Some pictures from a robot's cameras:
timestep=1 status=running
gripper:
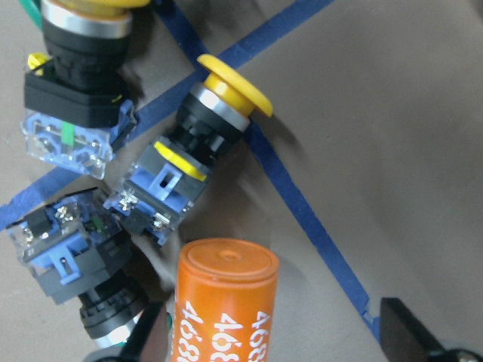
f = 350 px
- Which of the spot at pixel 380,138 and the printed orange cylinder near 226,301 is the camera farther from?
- It would be the spot at pixel 380,138.
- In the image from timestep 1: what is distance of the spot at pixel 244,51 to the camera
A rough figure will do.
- Depth: 17 cm.
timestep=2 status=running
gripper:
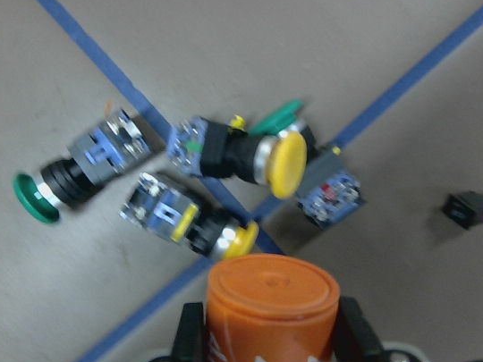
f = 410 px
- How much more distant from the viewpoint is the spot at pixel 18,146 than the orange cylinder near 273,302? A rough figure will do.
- The gap is 14 cm.
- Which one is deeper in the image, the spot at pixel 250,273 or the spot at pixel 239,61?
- My answer is the spot at pixel 239,61.
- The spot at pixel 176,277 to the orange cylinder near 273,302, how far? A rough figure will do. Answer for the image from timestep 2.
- Estimated: 16 cm.
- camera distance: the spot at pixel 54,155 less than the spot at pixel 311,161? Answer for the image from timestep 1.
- Yes.
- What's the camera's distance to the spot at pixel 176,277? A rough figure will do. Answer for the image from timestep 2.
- I'd estimate 28 cm.
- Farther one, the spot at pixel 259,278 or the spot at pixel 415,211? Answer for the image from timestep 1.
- The spot at pixel 415,211 is deeper.
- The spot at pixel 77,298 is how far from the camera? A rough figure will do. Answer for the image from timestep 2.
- It's about 27 cm away.
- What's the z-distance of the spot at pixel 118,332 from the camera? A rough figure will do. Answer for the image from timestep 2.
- I'd estimate 28 cm.
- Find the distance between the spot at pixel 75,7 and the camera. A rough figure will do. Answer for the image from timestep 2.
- Maybe 26 cm.
